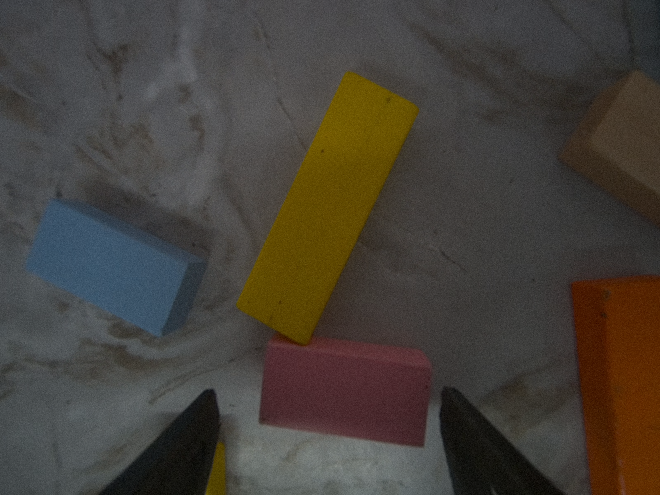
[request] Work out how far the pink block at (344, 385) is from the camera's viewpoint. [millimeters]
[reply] 99 mm.
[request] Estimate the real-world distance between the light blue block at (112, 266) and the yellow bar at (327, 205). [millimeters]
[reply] 83 mm.
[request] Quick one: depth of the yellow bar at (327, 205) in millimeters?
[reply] 99 mm.
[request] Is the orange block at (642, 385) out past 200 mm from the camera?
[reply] No.
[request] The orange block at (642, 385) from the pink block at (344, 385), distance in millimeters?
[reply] 101 mm.
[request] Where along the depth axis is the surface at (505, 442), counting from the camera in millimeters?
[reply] 70 mm.
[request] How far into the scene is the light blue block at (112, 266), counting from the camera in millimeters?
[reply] 104 mm.
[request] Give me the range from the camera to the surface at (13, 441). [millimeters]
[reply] 124 mm.
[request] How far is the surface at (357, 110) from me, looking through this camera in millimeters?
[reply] 98 mm.
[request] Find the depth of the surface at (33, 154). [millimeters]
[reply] 121 mm.
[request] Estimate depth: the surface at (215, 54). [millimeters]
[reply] 116 mm.
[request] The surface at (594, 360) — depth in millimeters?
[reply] 100 mm.
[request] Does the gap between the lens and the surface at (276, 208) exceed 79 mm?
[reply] Yes.
